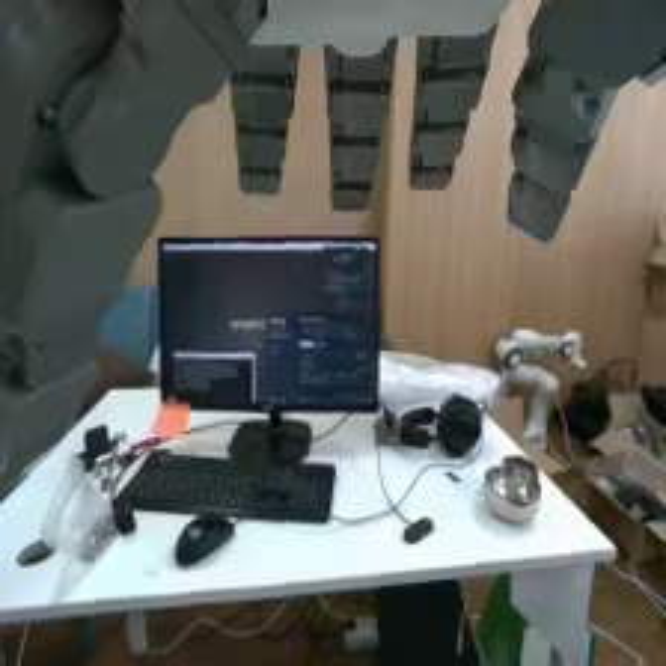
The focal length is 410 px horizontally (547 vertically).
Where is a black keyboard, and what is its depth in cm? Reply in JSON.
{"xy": [167, 483], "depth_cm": 87.5}
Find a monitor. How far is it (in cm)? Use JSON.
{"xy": [275, 328], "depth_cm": 101.0}
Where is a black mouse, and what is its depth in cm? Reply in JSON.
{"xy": [203, 536], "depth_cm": 71.2}
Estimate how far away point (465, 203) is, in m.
2.595
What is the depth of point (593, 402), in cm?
290.9
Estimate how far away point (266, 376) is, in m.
1.014
